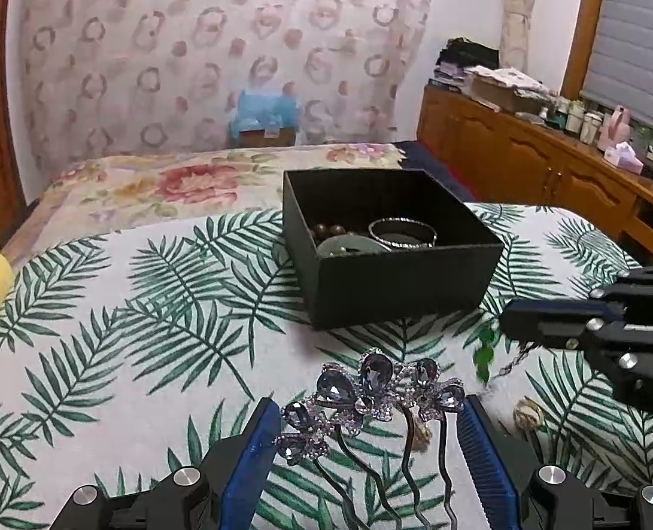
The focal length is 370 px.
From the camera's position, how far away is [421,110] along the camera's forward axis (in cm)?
219.8

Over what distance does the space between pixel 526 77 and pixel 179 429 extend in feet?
6.904

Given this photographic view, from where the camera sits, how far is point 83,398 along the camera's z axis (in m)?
0.171

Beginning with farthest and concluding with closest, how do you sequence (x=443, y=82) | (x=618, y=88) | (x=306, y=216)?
(x=443, y=82) > (x=618, y=88) > (x=306, y=216)

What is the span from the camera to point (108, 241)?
0.299 metres

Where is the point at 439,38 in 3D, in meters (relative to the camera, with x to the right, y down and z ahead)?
(0.642, -1.449, 1.923)

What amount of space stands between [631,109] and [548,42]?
0.643 meters

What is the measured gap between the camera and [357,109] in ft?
6.752

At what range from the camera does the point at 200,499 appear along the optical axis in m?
0.067

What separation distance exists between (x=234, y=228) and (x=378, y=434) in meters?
0.218

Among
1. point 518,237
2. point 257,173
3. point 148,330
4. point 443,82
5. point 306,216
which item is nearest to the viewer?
point 148,330

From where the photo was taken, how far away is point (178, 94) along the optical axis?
173.8cm

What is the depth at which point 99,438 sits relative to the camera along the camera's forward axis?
15.2 centimetres

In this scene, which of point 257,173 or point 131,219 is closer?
point 131,219

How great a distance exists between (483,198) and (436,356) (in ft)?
5.709

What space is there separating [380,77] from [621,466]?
221.9cm

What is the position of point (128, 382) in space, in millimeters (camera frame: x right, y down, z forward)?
(-117, 63, 184)

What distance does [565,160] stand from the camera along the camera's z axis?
1237 millimetres

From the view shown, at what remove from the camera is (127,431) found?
0.159m

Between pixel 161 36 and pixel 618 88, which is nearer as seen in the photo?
pixel 618 88

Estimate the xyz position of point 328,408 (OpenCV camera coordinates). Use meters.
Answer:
(0.000, 0.045, 0.110)

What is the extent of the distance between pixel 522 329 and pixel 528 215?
0.310 metres

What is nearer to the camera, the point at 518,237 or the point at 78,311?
the point at 78,311
